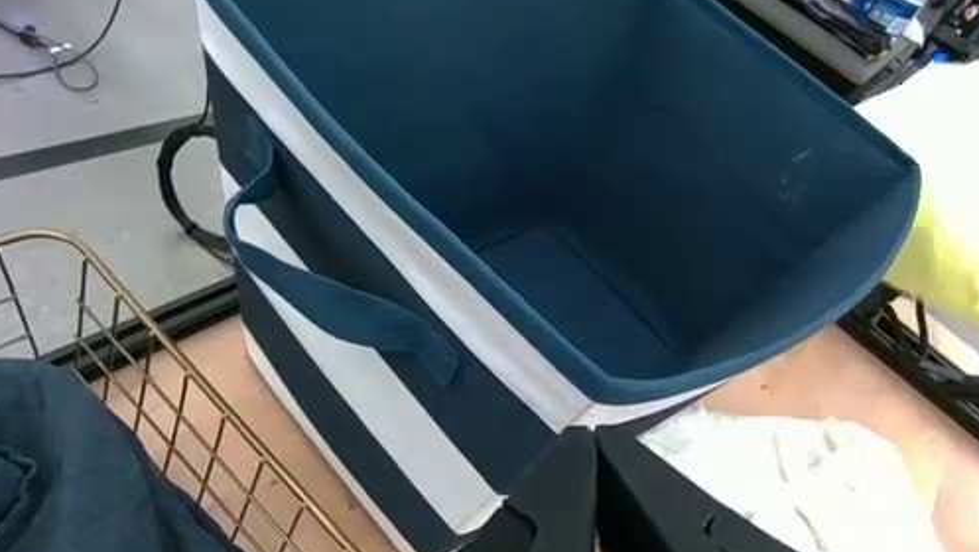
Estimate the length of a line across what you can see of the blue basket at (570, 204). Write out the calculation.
Physical size ~ 41.7 cm
Edge pixels: (244, 309), (731, 18)
Apparent size = sqrt((731 - 244)**2 + (309 - 18)**2) = 567 px
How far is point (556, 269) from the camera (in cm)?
61.9
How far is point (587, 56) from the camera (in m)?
0.53
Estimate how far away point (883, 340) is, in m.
0.76
